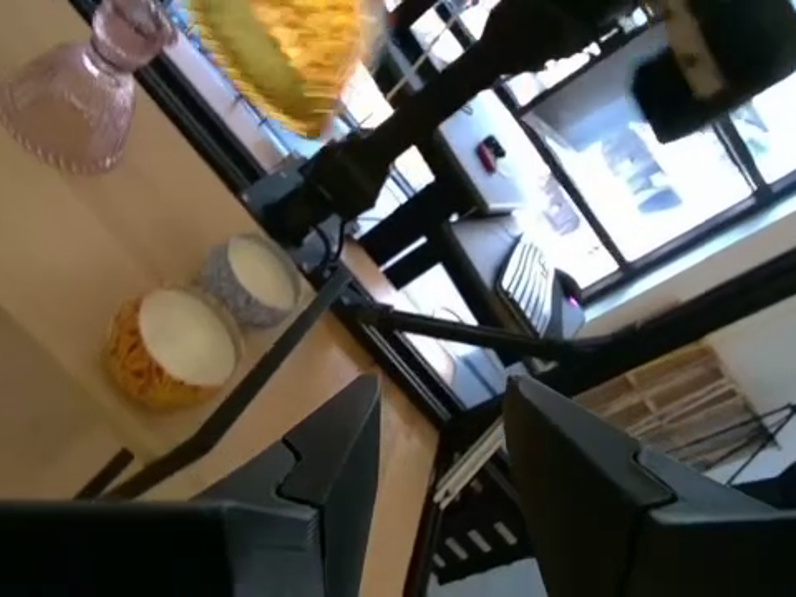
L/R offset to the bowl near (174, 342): 4.5 inches left
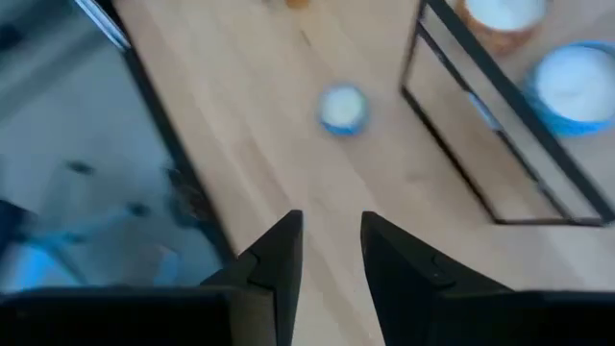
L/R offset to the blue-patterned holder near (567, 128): 6.5 inches right
